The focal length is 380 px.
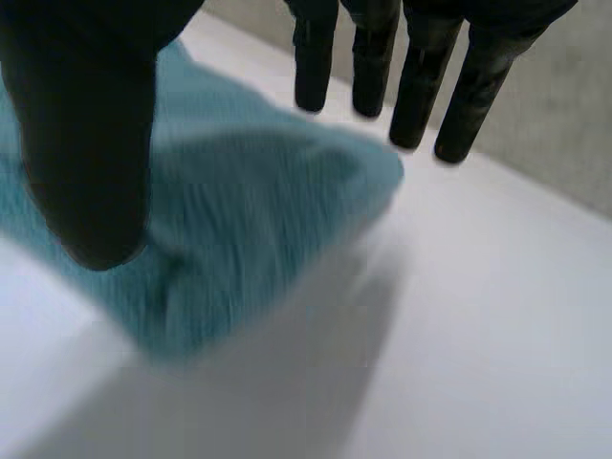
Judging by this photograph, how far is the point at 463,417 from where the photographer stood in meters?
0.244

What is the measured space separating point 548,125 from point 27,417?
0.663 m

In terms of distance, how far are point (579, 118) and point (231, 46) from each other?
53.4cm

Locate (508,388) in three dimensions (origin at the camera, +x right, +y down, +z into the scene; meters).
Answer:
(0.143, 0.113, 0.260)

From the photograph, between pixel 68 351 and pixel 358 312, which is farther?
pixel 358 312

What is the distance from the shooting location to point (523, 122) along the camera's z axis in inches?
22.03

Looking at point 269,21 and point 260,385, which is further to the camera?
point 269,21

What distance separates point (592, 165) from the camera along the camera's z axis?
54.5cm

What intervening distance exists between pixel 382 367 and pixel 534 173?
0.478 metres

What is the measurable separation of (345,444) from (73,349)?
0.556ft

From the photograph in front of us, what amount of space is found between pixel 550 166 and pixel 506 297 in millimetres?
350

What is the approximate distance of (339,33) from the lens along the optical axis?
616mm

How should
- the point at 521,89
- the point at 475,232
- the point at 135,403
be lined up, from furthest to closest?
the point at 521,89 > the point at 475,232 > the point at 135,403

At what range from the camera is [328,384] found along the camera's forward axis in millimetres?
242

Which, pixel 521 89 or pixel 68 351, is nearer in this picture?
pixel 68 351

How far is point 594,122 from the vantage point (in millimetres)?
525

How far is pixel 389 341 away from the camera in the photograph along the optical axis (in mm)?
274

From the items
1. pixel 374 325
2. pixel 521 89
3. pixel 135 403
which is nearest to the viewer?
pixel 135 403

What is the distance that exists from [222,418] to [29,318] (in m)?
0.131

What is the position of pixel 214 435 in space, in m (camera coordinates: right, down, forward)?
(-0.048, 0.115, 0.206)

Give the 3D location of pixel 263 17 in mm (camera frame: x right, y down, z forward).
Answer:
(-69, -367, 658)

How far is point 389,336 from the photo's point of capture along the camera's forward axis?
277mm

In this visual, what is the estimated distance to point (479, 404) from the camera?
25.1cm
